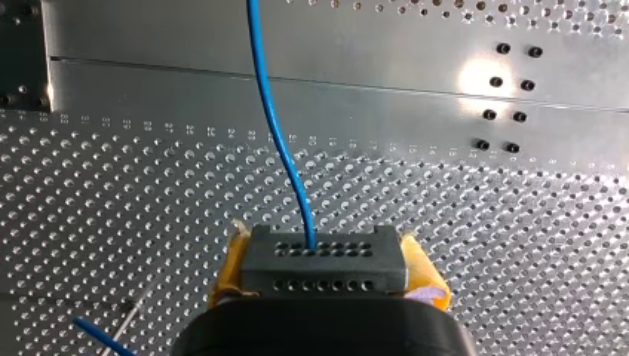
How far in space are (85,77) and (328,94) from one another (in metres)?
0.228

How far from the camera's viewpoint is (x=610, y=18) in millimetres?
404

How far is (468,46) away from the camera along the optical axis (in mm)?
412

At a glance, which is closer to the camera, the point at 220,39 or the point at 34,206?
the point at 220,39

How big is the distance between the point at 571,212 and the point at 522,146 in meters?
0.093

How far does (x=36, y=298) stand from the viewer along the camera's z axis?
491 millimetres

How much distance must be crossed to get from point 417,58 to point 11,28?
0.370 metres

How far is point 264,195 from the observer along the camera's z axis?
1.496ft

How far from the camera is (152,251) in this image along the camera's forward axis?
0.474 metres

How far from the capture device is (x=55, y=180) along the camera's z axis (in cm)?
45.0

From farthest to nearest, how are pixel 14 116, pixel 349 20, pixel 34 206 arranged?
pixel 34 206 > pixel 14 116 > pixel 349 20

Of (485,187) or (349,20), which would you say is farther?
(485,187)

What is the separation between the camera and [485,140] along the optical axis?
17.31 inches

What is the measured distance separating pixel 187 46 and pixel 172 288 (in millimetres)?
254

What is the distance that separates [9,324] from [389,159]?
0.459 m

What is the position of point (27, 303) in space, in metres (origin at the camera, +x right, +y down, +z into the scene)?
(-0.319, 0.124, 0.494)

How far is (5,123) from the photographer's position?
432 mm

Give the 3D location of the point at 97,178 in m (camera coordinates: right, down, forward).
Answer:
(-0.220, -0.012, 0.449)

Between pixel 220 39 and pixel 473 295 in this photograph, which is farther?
pixel 473 295

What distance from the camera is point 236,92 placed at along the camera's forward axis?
0.424 meters

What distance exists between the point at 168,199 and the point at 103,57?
14.6cm

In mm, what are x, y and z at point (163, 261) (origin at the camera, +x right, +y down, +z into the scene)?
(-163, 76, 479)

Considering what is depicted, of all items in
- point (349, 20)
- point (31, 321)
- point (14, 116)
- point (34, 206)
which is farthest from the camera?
point (31, 321)
